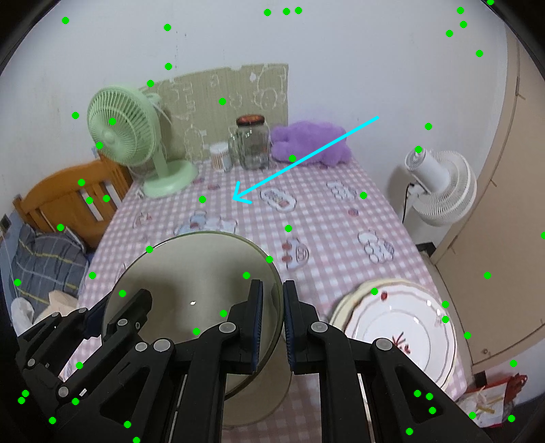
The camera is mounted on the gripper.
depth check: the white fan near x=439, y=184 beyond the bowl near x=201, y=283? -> Yes.
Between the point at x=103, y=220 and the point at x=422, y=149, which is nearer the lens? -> That would be the point at x=422, y=149.
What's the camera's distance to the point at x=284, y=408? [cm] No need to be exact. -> Roughly 19 cm.
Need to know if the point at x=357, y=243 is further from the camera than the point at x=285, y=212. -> No.
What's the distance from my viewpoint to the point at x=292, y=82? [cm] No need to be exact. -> 47 cm or so.
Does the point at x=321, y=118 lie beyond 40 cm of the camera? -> Yes.
